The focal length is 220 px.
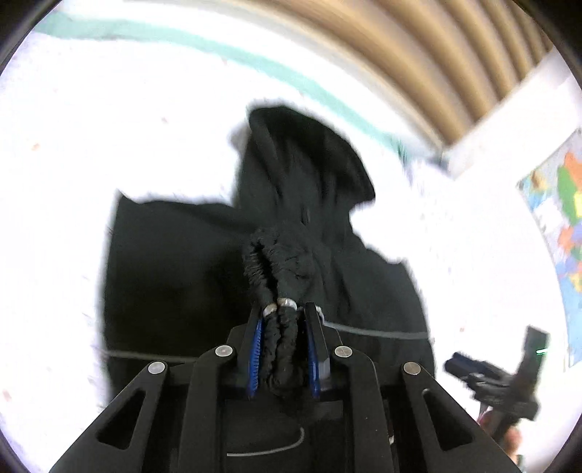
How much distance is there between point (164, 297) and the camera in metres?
0.198

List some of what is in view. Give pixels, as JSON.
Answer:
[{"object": "colourful map", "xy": [567, 226]}]

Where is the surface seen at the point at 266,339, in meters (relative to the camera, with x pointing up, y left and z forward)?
(-0.042, 0.010, 0.097)

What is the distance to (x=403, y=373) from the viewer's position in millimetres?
60

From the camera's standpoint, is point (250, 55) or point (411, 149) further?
point (411, 149)

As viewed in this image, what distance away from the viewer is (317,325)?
92 millimetres

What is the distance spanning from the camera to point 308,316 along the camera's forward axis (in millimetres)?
100

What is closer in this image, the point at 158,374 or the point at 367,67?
the point at 158,374

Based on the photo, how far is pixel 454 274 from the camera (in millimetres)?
579

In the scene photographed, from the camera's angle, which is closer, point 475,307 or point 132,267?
point 132,267

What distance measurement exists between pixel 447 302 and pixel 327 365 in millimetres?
675

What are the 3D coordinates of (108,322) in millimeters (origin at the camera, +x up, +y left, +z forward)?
(-73, 173, 157)

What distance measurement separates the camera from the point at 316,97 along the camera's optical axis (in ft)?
1.922

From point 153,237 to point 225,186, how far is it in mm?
140

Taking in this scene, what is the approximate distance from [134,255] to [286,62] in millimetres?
668

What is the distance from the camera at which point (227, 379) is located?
6.6 centimetres

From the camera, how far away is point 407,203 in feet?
2.100

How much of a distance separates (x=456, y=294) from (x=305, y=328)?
705 mm
